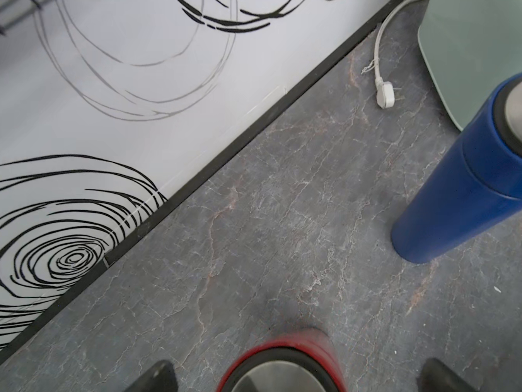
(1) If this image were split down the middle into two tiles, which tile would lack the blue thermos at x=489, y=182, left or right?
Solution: left
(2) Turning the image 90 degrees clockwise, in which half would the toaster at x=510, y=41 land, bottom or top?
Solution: bottom
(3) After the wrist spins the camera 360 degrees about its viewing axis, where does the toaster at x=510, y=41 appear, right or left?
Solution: right
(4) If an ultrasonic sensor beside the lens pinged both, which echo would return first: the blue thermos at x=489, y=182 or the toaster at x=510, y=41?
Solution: the blue thermos
